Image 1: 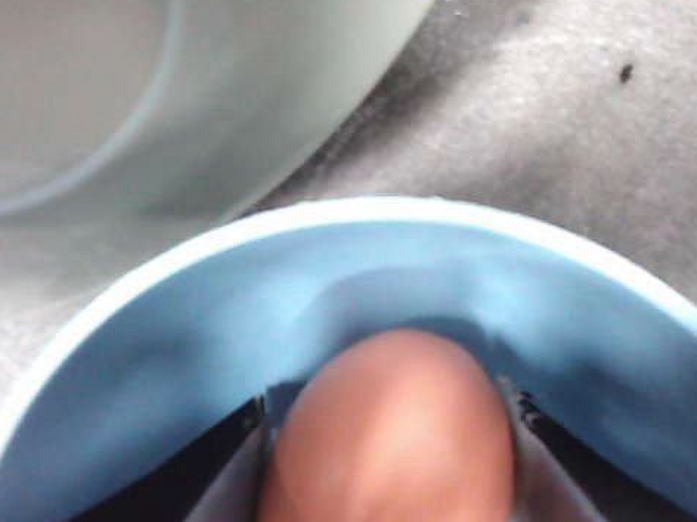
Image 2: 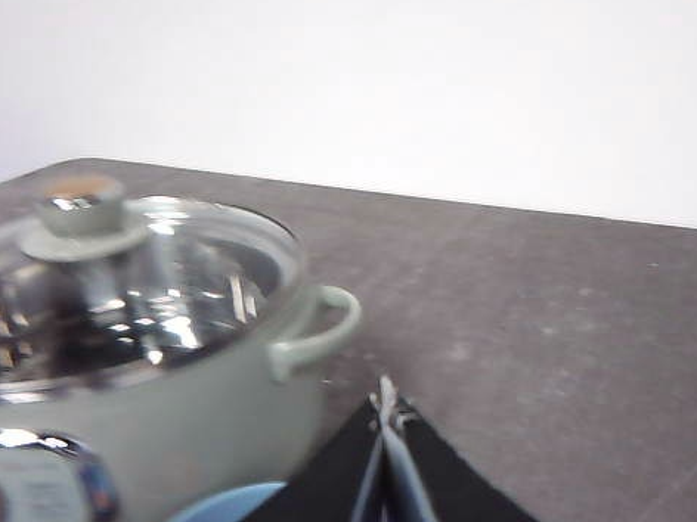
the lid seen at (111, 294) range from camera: 19 inches
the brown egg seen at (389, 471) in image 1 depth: 4 inches
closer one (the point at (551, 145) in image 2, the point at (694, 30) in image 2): The point at (694, 30) in image 2
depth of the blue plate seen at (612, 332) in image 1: 4 inches
